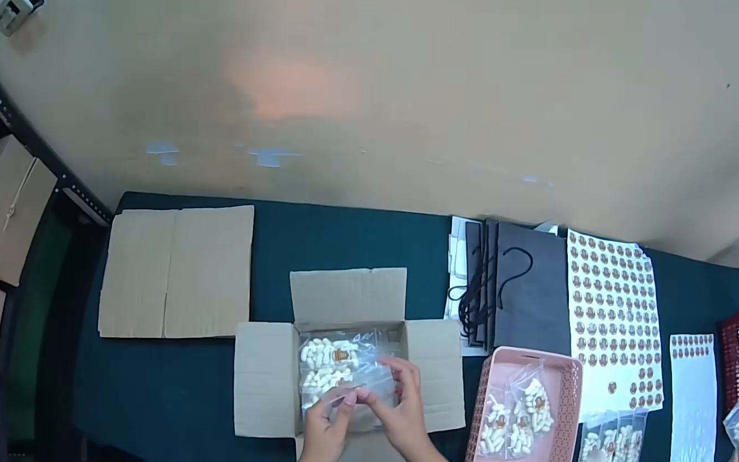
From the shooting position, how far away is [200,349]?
576 mm

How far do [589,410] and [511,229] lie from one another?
18.43 inches

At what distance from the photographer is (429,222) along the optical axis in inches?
31.58

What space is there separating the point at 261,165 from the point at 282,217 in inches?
5.59

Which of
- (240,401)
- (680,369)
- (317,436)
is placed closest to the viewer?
(317,436)

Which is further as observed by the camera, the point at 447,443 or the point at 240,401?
the point at 447,443

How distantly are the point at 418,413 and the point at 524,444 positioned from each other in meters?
0.36

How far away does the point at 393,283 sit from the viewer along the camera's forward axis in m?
0.55

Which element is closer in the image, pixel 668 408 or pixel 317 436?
pixel 317 436

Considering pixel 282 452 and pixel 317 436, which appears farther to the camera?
pixel 282 452

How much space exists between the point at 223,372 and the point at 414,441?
1.209 feet

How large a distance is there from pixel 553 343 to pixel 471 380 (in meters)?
0.20

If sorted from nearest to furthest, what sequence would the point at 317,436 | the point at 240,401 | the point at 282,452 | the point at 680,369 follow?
the point at 317,436, the point at 240,401, the point at 282,452, the point at 680,369

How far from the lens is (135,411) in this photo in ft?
1.72

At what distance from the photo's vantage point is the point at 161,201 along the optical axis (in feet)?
2.48

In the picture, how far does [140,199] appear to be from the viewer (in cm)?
75.5

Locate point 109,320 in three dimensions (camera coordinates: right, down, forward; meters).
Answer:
(-0.594, 0.184, 0.583)

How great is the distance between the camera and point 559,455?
51.6 cm

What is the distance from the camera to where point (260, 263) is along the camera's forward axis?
0.71 meters

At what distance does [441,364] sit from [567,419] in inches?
13.44

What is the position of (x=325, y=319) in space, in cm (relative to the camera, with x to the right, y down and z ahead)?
(-7.6, 15.0, 56.7)

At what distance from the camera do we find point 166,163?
2.141 feet

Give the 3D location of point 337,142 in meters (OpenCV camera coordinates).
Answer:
(-0.060, -0.167, 0.627)
